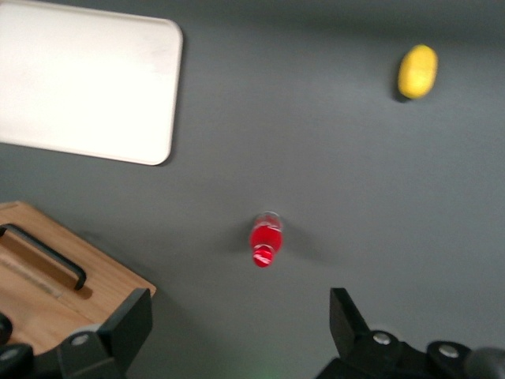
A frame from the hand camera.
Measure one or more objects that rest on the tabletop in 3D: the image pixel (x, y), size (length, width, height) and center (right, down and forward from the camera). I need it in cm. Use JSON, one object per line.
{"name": "red bottle", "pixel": [266, 236], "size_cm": [5.1, 4.0, 18.9], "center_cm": [2.5, 7.2, 51.4]}
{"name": "yellow oval object", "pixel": [417, 72], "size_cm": [8.6, 5.5, 5.0], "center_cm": [28.4, -20.2, 52.4]}

